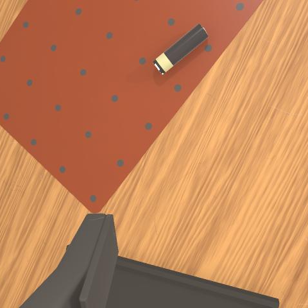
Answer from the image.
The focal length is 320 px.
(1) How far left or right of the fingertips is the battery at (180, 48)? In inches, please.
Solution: Left: 0.5 in.
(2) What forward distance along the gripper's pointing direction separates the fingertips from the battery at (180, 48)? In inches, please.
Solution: 11.0 in.
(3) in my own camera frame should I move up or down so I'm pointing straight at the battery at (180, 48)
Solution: Up.
